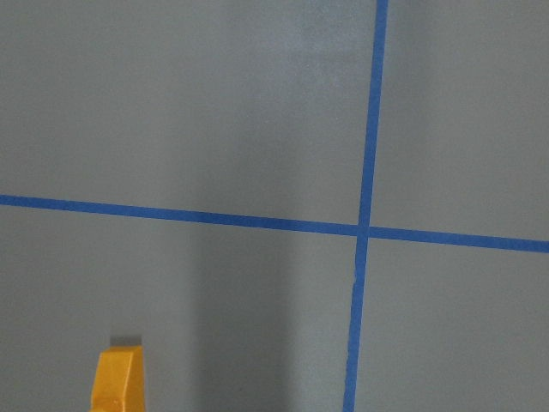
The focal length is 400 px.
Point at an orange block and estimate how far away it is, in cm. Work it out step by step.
Pixel: (118, 385)
Opposite edges: (95, 378), (143, 378)
Size in pixels = 143 - 95 = 48 px
Actual size: about 4.2 cm
Distance = focal length * actual size / size in pixels = 400 * 4.2 / 48 = 35.0 cm
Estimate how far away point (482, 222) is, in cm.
34.3
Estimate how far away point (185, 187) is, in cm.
37.1
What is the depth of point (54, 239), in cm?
38.3
